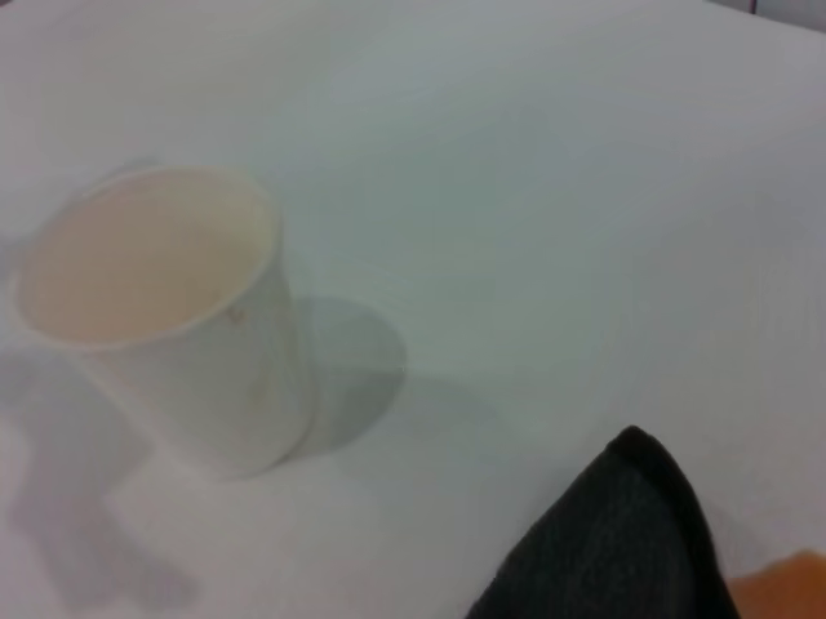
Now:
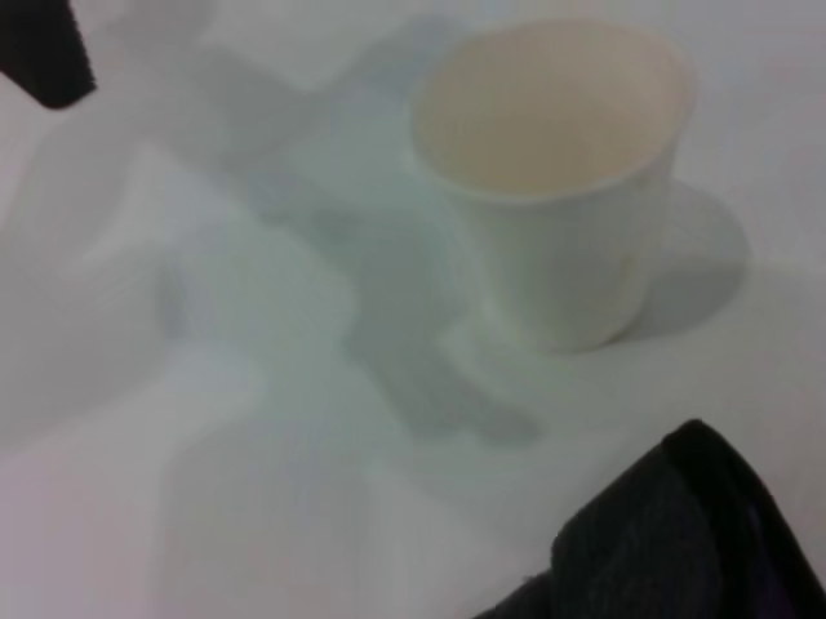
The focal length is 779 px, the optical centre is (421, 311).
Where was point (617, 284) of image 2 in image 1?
[264, 408]
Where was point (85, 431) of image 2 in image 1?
out of view
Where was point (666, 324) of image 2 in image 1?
[332, 437]
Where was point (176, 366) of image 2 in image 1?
out of view
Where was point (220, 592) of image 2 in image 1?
out of view
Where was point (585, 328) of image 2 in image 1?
[247, 453]
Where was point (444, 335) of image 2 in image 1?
[119, 479]
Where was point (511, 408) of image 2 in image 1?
[181, 546]
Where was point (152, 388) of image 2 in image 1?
out of view
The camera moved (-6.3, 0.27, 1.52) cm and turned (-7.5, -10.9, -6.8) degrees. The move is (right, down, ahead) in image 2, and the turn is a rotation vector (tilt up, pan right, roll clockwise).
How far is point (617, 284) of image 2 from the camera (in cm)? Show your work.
Match in image 1: (264, 408)
Lens distortion: small
Corrected for the turn = (264, 408) rotated by (7.5, 10.9, 6.8) degrees = (411, 294)
Disparity in x = 411 - 617 = -206 px
Pixels from centre = 411 - 421 = -10 px
Depth = (focal length * move right - pixels from centre * move ahead) / disparity = (779 * (-6.3) - (-10) * 1.52) / (-206) = (-4907.7 - (-15.2)) / (-206) = -4892.5 / (-206) = 23.8 cm
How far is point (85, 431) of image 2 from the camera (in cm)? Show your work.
Match in image 1: out of view, so can't triangulate
Estimated depth: about 29.2 cm
